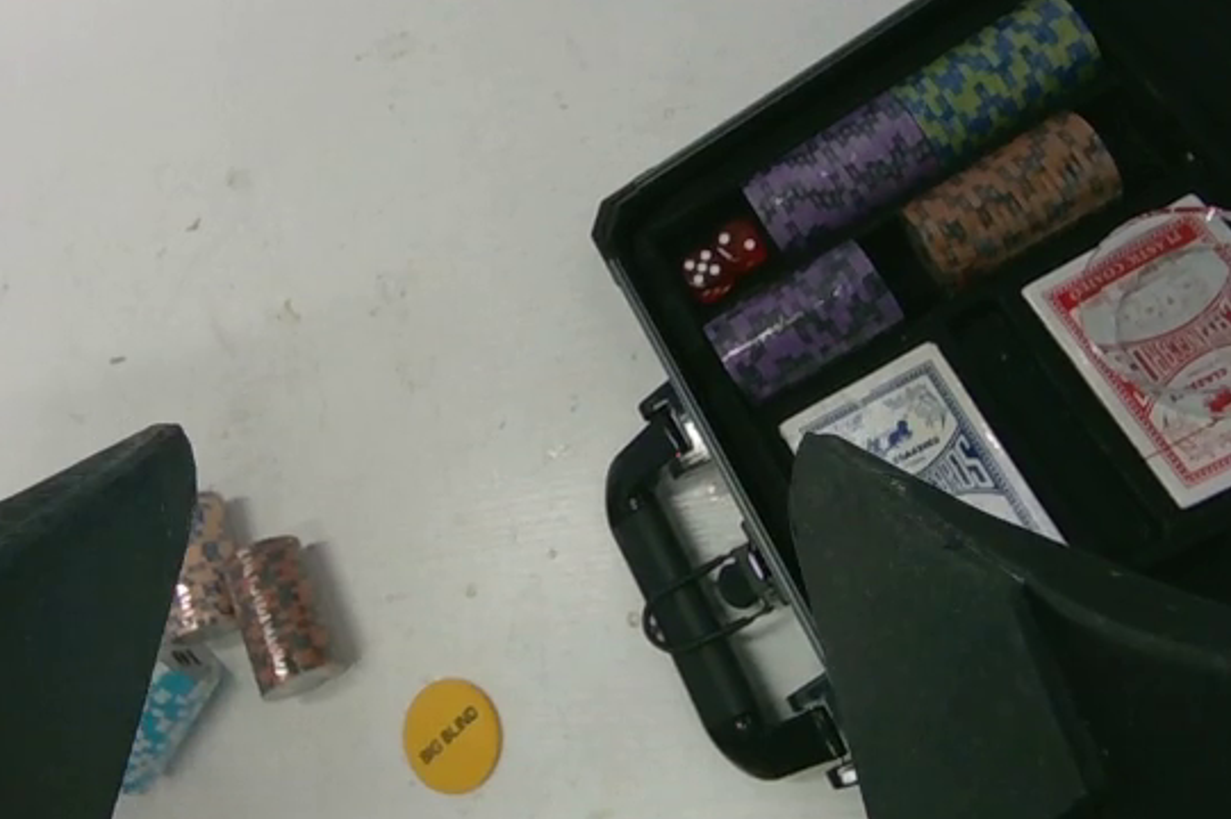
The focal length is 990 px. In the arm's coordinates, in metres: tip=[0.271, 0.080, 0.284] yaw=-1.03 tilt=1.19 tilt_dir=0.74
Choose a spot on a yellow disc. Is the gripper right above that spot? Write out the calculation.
Yellow disc: at (453, 729)
Where the gripper would land: (807, 545)
Gap right in the image ~ -0.157 m
Gap up in the image ~ -0.076 m
Image right, in the arm's axes = (cos(yaw), sin(yaw)) = (cos(-1.03), sin(-1.03)) = (0.515, -0.857)
Image up, in the arm's axes = (-sin(yaw), cos(yaw)) = (0.857, 0.515)
Move = gap right * image right + gap up * image up = -0.157 * (0.515, -0.857) + (-0.076) * (0.857, 0.515) = (-0.146, 0.095) m
Target = tip + move = (0.271, 0.080) + (-0.146, 0.095) = (0.125, 0.175) m
Length of the move = sqrt((-0.146)**2 + 0.095**2) = 0.174 m
Lined up (within 0.02 m)? 0.174 >= 0.02, so no
